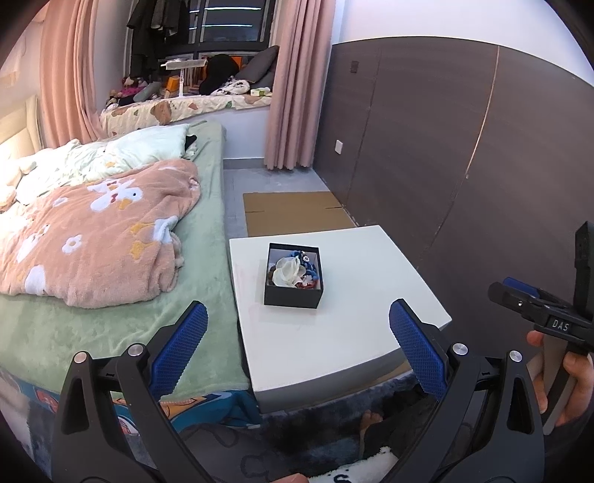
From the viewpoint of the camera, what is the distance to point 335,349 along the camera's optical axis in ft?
1.202

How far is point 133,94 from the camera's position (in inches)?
59.71

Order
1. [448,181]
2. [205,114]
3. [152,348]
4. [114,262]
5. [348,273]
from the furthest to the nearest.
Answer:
[205,114] → [448,181] → [348,273] → [114,262] → [152,348]

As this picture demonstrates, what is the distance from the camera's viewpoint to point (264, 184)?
175.0cm

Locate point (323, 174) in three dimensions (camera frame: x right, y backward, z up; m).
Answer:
(0.216, -1.871, 0.540)

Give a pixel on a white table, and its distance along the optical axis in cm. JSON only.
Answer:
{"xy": [349, 334], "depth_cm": 39.3}

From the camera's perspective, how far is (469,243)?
674 millimetres

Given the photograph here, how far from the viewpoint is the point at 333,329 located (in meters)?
0.399

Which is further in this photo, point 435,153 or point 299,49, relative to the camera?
point 299,49

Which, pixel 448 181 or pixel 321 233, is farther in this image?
pixel 448 181

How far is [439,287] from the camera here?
824 millimetres

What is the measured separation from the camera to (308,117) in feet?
5.503

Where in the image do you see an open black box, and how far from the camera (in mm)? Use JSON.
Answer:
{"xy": [293, 293], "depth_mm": 401}

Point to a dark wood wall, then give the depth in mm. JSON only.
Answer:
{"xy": [464, 167], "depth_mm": 656}

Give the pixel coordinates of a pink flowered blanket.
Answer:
(92, 242)

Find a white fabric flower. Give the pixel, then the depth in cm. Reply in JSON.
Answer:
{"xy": [286, 272], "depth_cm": 44.6}

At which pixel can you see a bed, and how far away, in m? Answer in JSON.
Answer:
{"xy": [123, 305], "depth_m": 0.347}

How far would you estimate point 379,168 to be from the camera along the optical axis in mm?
1173

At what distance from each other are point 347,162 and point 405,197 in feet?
2.013

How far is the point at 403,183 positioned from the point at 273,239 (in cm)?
76.4

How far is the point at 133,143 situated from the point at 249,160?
1.195 metres

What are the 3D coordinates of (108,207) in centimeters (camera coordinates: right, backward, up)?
(-50.5, -45.2, 8.5)

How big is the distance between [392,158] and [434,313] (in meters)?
0.863
